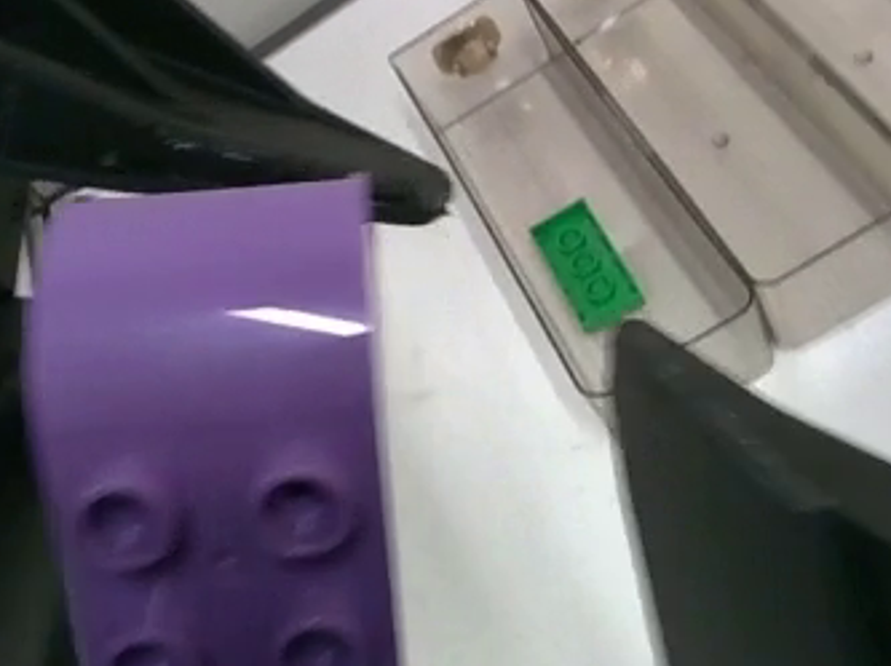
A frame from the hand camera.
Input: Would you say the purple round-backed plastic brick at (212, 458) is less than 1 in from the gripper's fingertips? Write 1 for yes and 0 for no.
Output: 0
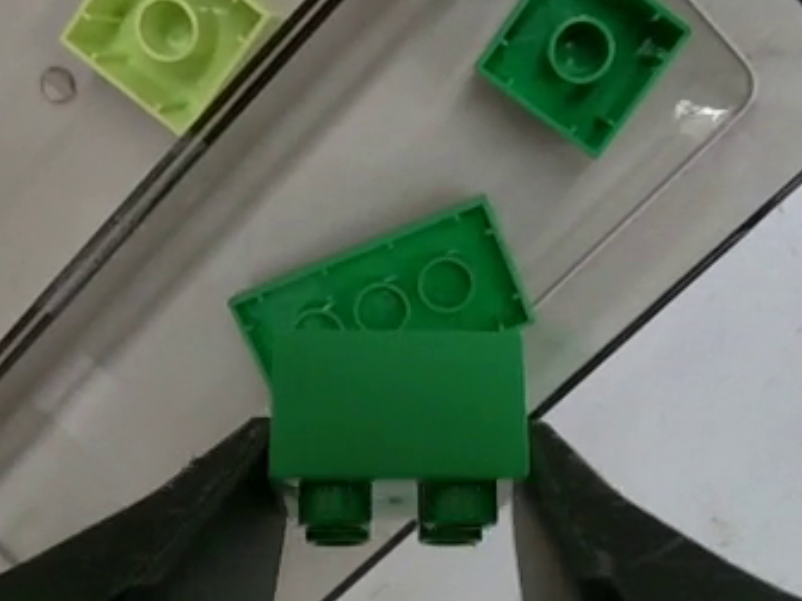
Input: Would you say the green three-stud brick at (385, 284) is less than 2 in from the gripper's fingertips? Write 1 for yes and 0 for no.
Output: 0
